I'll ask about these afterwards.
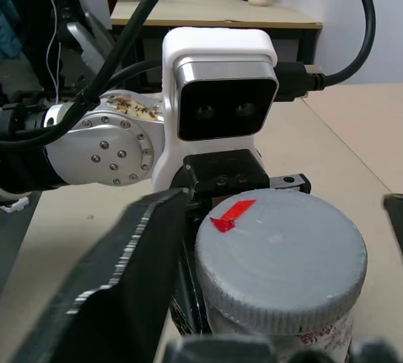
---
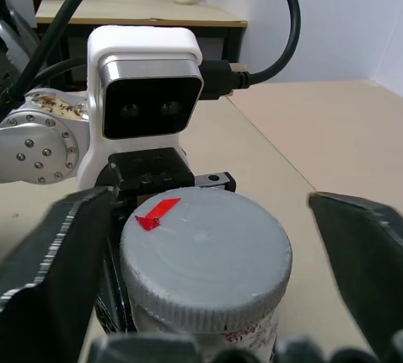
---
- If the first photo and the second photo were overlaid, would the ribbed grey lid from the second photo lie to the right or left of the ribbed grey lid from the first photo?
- left
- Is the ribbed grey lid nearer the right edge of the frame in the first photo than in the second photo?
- yes
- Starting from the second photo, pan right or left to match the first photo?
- left
